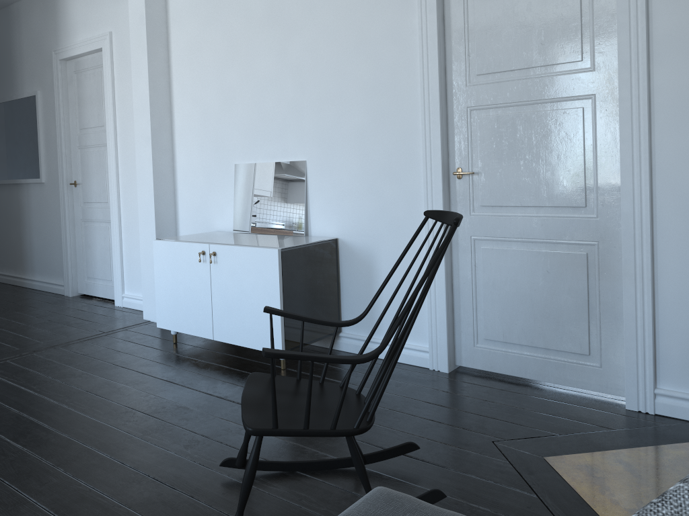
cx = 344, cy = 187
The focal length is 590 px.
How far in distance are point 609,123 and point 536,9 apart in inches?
27.4

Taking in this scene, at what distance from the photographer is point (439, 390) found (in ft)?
10.1

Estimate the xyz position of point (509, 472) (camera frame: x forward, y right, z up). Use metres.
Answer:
(2.24, 0.62, -1.08)

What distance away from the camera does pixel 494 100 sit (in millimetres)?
3183

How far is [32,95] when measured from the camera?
6195mm

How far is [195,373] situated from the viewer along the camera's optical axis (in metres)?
3.48

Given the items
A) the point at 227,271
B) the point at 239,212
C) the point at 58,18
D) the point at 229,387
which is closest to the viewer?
the point at 229,387

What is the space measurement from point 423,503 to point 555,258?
2053 mm

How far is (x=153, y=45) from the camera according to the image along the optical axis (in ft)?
15.4

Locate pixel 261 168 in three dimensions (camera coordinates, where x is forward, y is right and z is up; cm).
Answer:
(419, -59, 13)

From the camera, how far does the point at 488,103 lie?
320 centimetres

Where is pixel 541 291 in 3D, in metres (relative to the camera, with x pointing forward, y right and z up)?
(3.07, 1.02, -0.54)

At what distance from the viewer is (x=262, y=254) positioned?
3.45 metres

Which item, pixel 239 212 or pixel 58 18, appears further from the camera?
pixel 58 18

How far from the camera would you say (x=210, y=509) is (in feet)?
6.79

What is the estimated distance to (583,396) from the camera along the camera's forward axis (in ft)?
9.66

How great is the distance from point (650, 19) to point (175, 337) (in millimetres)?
3456

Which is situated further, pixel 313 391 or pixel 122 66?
pixel 122 66

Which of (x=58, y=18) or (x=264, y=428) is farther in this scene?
(x=58, y=18)

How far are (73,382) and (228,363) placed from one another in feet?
2.89

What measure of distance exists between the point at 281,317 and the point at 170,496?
1.31m

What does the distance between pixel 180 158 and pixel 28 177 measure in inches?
102

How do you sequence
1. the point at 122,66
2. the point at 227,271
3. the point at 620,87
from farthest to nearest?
1. the point at 122,66
2. the point at 227,271
3. the point at 620,87
